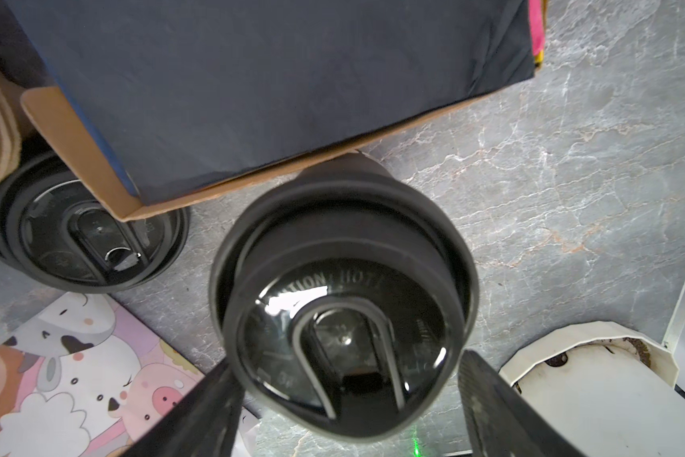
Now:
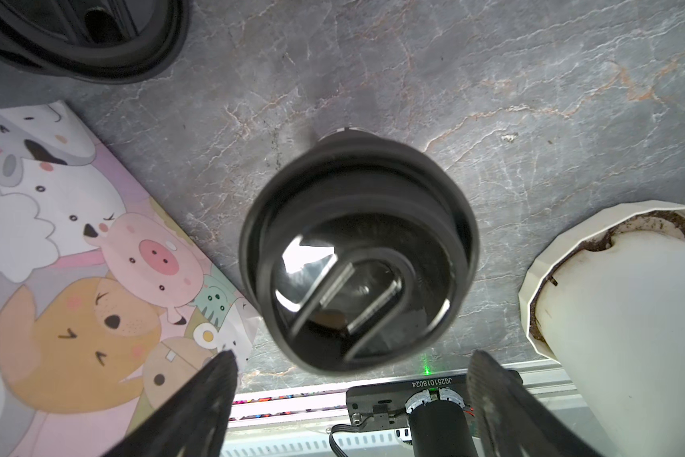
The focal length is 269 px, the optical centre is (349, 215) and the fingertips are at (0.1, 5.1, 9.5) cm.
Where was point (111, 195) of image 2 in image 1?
[129, 358]
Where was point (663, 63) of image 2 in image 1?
[588, 227]
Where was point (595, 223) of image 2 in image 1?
[551, 340]
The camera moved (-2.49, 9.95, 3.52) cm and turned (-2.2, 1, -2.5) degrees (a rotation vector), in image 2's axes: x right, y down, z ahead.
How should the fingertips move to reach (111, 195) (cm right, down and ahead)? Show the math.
Match in image 1: (129, 358)
Lens distortion: small, but non-square pixels can throw off triangulation
Estimated depth ≈ 17.4 cm
Right of the camera = (x − centre x) × depth ÷ focal length = (111 − 349) × 17.4 ÷ 269 = -15.4 cm
Down from the camera = (y − centre y) × depth ÷ focal length = (195 − 215) × 17.4 ÷ 269 = -1.3 cm
Offset = (right, down, depth) − fingertips = (-15.4, -1.3, 17.4) − (0.1, 5.1, 9.5) = (-15.5, -6.4, 7.9) cm
Is that point where the fingertips would close? no
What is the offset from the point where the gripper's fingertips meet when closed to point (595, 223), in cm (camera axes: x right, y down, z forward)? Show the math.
Match in image 1: (551, 340)
Lens distortion: small
Without the rotation = (551, 340) rotated by (2.2, -1, 2.5) degrees = (535, 334)
Parallax in y = 334 − 223 = 111 px
Pixels from centre = 334 − 215 = 119 px
Depth = (focal length × move down − pixels from centre × move ahead) ÷ parallax = (269 × 9.95 − 119 × 3.52) ÷ 111 = (2676.55 − 418.88) ÷ 111 = 2257.67 ÷ 111 = 20.3 cm
Right of the camera = (x − centre x) × depth ÷ focal length = (595 − 349) × 20.3 ÷ 269 = 18.6 cm
Down from the camera = (y − centre y) × depth ÷ focal length = (223 − 215) × 20.3 ÷ 269 = 0.6 cm
Offset = (right, down, depth) − fingertips = (18.6, 0.6, 20.3) − (0.1, 5.1, 9.5) = (18.5, -4.5, 10.8) cm
Is that point where the fingertips would close? no
